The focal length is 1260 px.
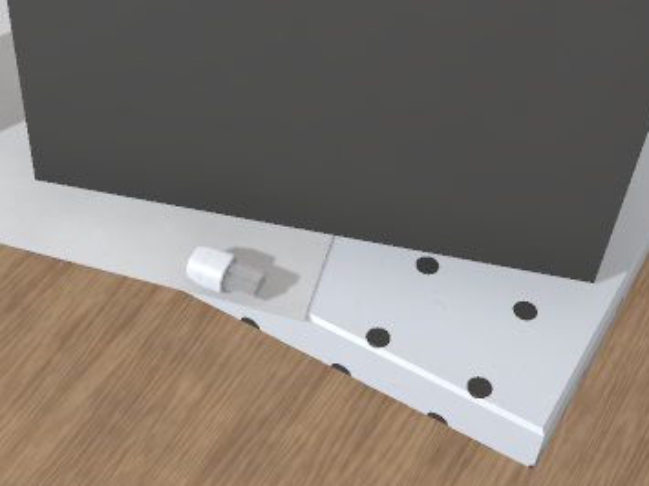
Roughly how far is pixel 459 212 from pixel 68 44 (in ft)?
0.60

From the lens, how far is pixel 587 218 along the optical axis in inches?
21.13

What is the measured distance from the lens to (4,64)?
63.6 cm

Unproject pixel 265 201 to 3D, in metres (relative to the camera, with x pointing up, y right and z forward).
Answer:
(0.019, -0.026, 0.567)

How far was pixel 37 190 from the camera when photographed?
1.907 ft

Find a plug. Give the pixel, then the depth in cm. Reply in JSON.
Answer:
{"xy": [223, 273], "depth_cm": 53.9}

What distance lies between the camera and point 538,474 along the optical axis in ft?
4.41

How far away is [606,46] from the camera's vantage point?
468mm

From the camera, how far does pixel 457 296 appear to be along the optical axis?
558 mm

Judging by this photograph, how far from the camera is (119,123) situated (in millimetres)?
546

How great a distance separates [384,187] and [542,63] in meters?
0.10

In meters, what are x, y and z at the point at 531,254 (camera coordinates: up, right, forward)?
(-0.005, 0.090, 0.560)

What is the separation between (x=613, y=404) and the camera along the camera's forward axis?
4.622 ft
